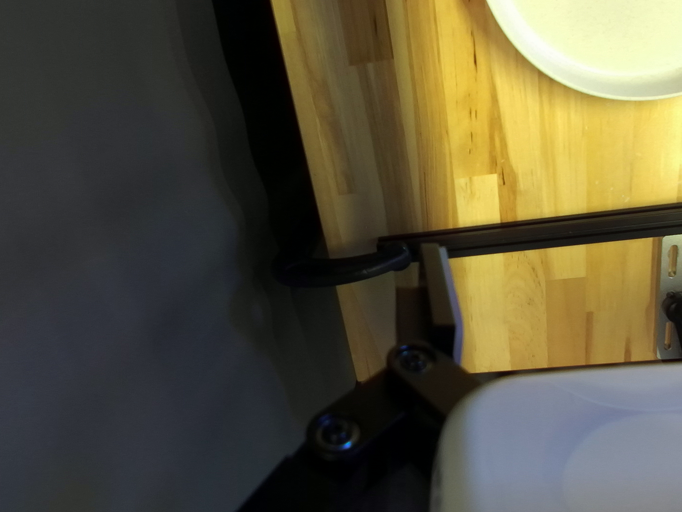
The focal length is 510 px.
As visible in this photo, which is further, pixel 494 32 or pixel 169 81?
pixel 169 81

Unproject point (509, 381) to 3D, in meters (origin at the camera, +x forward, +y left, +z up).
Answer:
(0.075, -0.026, -0.019)

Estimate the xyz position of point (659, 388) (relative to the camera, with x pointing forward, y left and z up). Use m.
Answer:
(0.070, -0.047, -0.020)

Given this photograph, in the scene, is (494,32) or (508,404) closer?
(508,404)

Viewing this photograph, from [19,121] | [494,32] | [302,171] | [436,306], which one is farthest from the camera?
[302,171]

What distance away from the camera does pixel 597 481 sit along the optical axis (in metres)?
0.059

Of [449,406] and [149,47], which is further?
[149,47]

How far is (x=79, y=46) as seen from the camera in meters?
0.347

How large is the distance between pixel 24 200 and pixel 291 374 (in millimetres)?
345

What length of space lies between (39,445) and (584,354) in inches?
16.73

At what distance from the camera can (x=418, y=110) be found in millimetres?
390

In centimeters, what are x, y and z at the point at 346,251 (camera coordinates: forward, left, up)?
(44.9, -0.6, 0.3)

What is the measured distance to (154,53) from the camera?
417 millimetres

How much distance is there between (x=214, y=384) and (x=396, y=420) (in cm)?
37.4

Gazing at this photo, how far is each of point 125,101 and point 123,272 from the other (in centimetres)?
12.6

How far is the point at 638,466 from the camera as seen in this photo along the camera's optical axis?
0.060 meters

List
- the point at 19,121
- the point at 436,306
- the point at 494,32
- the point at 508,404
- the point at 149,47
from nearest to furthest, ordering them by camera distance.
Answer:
the point at 508,404 < the point at 436,306 < the point at 19,121 < the point at 494,32 < the point at 149,47

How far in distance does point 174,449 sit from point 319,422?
1.097ft

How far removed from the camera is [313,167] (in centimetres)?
42.3

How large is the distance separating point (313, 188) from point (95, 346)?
0.201m

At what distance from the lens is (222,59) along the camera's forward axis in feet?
1.677

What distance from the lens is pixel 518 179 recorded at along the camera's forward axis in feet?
1.307

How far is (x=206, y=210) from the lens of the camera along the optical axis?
0.461m
